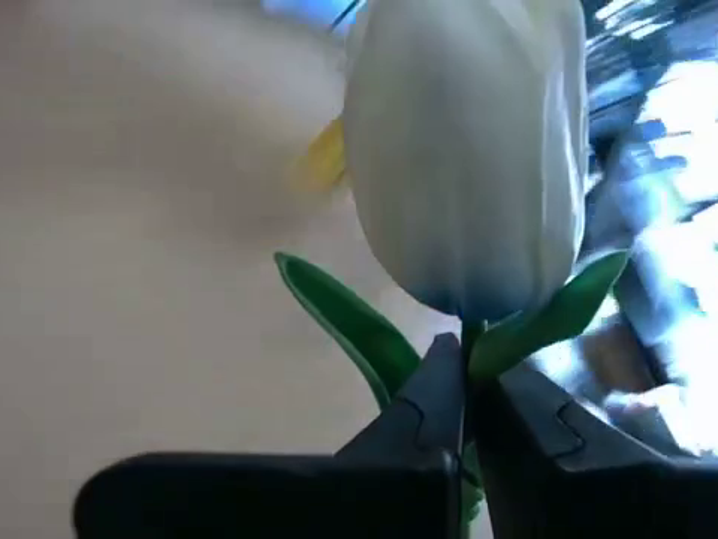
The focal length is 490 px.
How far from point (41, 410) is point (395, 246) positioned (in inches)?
8.86

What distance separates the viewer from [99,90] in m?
0.31

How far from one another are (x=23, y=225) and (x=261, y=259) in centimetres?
13.6

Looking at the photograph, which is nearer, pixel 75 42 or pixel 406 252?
pixel 406 252

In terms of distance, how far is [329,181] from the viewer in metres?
0.43

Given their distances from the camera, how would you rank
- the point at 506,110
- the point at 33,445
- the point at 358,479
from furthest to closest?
the point at 33,445 → the point at 506,110 → the point at 358,479

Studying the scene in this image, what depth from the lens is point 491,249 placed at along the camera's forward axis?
8.3 centimetres

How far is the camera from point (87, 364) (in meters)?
0.26

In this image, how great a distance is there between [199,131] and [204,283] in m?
0.11

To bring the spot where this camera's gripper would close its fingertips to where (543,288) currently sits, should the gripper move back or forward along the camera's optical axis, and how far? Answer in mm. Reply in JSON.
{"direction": "back", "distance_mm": 23}

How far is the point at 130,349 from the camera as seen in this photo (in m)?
0.27

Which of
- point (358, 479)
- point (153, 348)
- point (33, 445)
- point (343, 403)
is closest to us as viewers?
point (358, 479)

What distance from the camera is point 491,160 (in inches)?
3.11

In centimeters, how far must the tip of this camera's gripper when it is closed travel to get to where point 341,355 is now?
26.7

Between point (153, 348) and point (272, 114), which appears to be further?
point (272, 114)

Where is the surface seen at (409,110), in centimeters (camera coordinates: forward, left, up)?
(8.1, -0.9, 2.7)

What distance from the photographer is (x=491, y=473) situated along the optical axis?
75 mm

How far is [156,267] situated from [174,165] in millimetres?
74

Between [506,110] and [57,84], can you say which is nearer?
[506,110]

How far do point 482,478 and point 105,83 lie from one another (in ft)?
1.09

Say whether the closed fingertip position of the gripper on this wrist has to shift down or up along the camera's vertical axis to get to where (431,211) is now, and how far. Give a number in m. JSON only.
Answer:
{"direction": "up", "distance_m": 0.030}

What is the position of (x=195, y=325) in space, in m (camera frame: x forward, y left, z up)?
(0.301, 0.097, -0.034)

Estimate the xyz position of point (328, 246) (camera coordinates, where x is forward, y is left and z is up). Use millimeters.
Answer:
(399, 24, 19)

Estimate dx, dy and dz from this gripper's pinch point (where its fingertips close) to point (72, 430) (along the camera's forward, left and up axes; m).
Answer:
(0.136, 0.157, -0.057)

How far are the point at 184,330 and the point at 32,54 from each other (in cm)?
17.8

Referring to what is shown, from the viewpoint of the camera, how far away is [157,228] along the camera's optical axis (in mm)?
307

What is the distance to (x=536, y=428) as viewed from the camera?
0.06 metres
